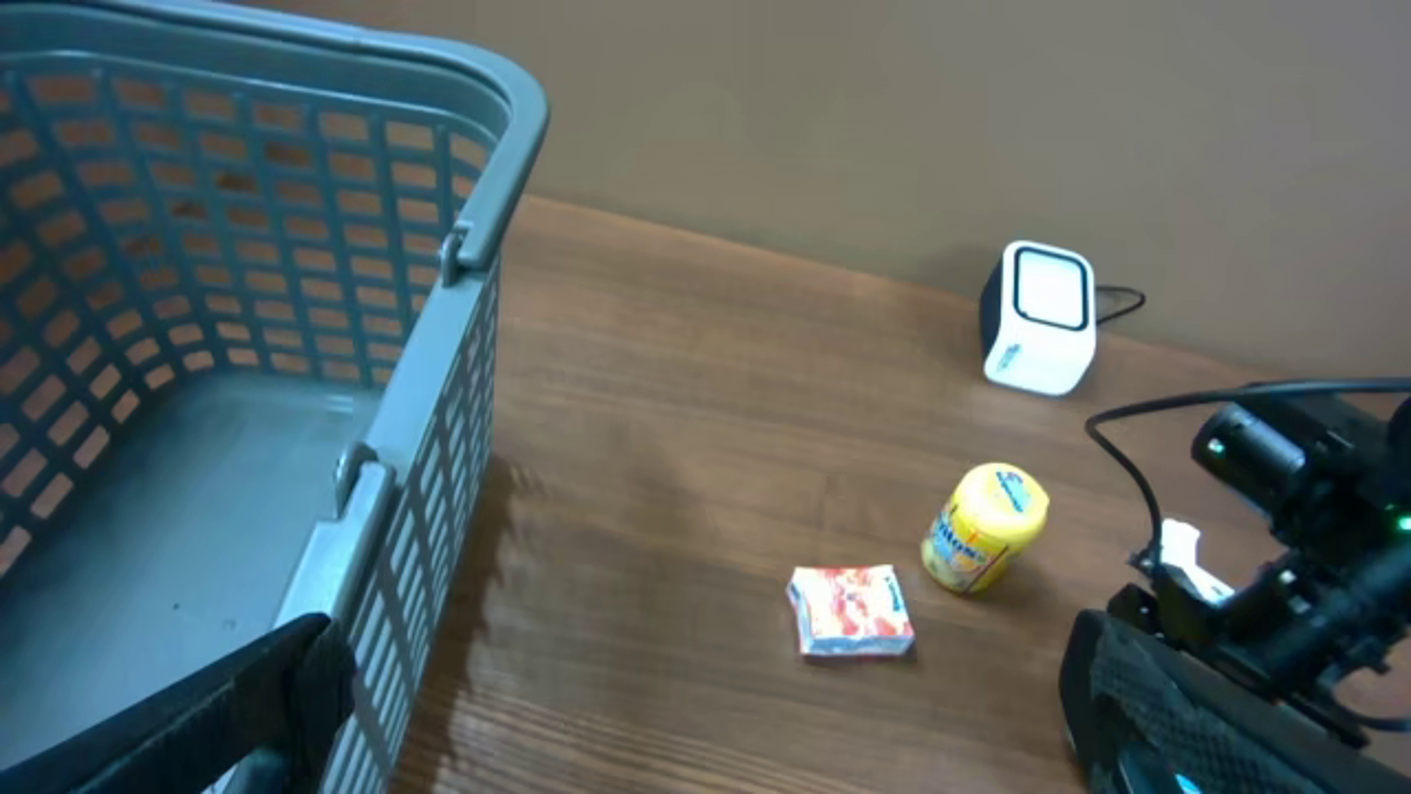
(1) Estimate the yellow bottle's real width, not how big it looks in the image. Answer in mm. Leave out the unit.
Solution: 52
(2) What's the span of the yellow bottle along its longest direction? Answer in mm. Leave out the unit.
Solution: 100
